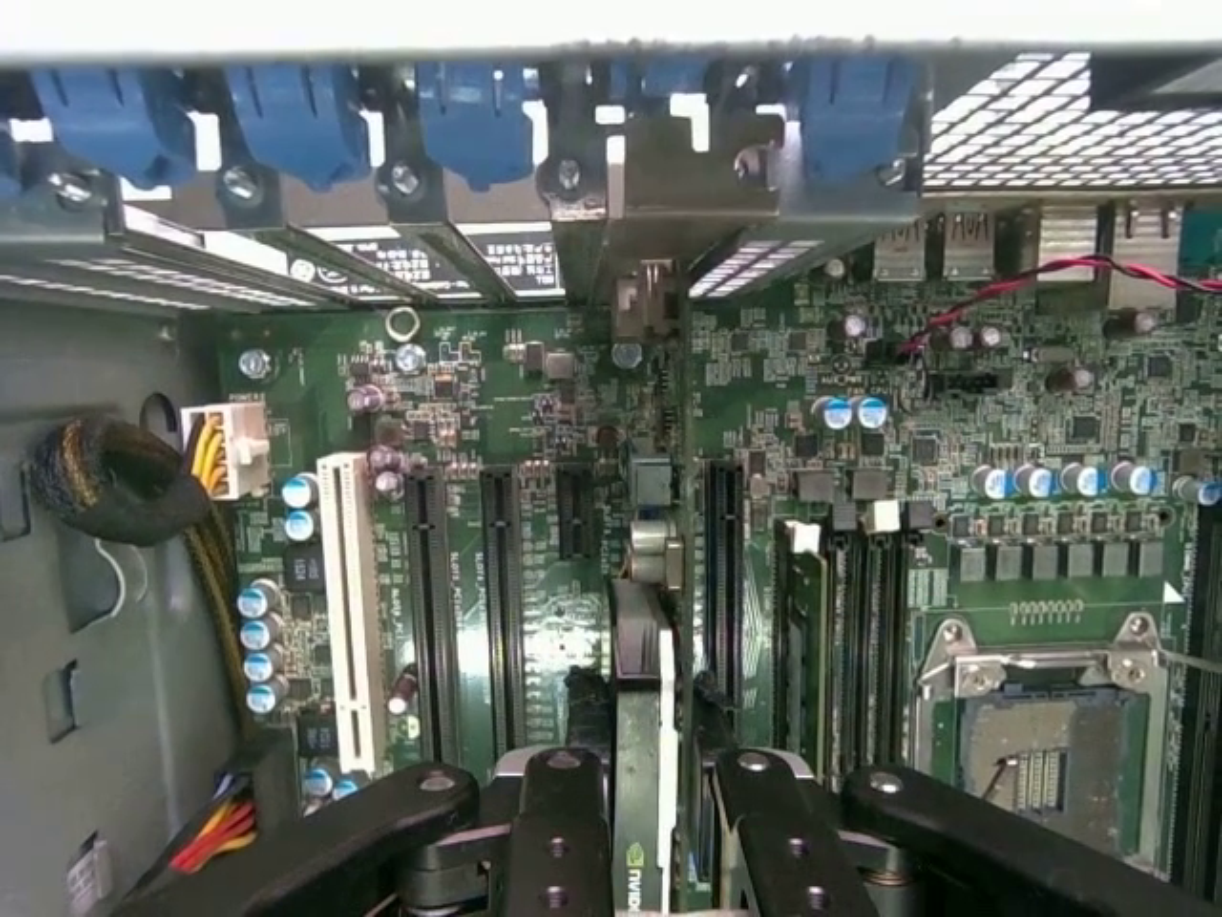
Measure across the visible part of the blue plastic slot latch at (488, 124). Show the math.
Actual span ≈ 1.2 cm
Opposite edges: (421, 128), (530, 122)
Span in the image = √((530 − 421)² + (128 − 122)²) = 109 px
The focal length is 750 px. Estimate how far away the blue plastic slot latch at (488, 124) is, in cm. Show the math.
Depth = focal length × actual span ÷ span in the image = 750 × 1.2 ÷ 109 = 8.3 cm
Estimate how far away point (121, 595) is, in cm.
16.3
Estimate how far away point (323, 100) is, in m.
0.079
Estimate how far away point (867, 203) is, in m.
0.095
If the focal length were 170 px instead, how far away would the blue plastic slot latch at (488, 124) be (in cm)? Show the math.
Depth = focal length × actual span ÷ span in the image = 170 × 1.2 ÷ 109 = 1.9 cm
